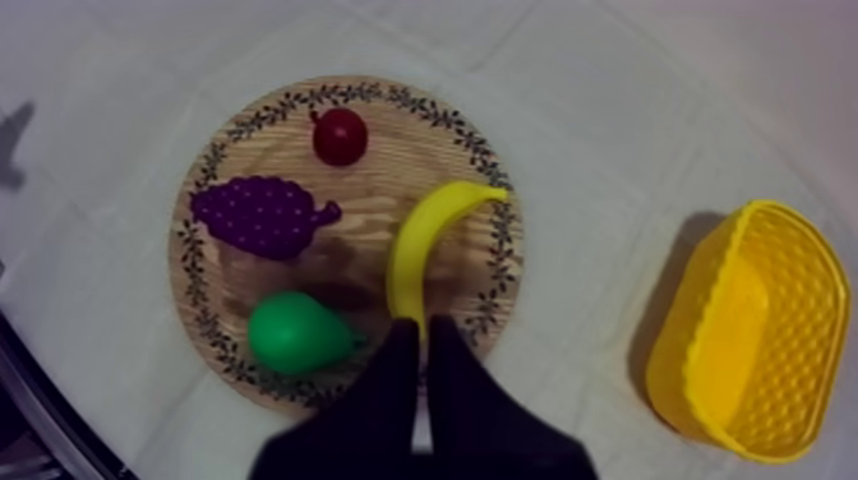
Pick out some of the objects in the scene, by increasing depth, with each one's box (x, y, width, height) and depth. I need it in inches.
1. green toy pear: [248, 291, 112, 84], 13.1 in
2. purple toy grapes: [190, 176, 152, 84], 14.1 in
3. red toy cherry: [312, 109, 56, 57], 15.4 in
4. yellow toy banana: [387, 181, 121, 159], 15.4 in
5. round wooden board: [169, 77, 353, 337], 17.0 in
6. yellow plastic basket: [646, 200, 203, 263], 17.2 in

